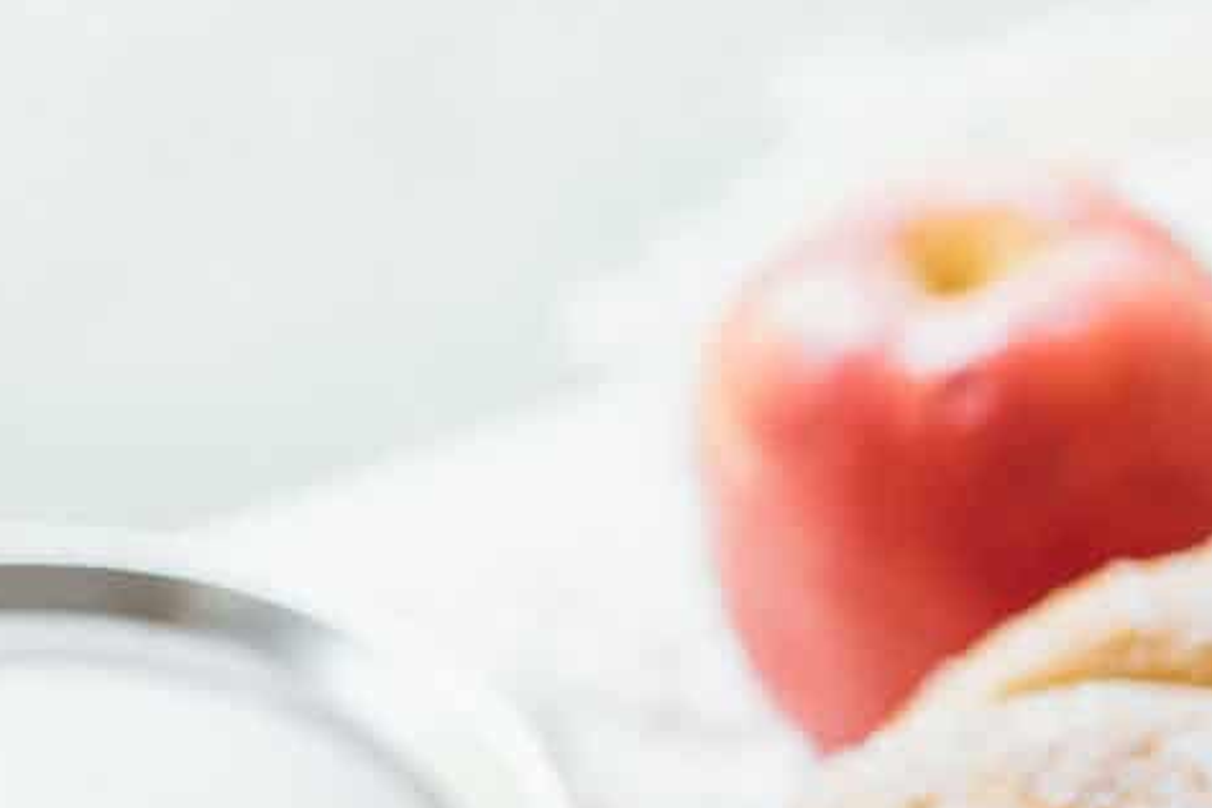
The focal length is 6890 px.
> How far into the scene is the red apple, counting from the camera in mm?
It's 881 mm away.
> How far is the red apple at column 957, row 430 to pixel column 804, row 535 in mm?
Roughly 26 mm in a straight line.
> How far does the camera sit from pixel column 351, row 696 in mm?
I'd say 863 mm.
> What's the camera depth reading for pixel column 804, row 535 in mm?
Around 890 mm.
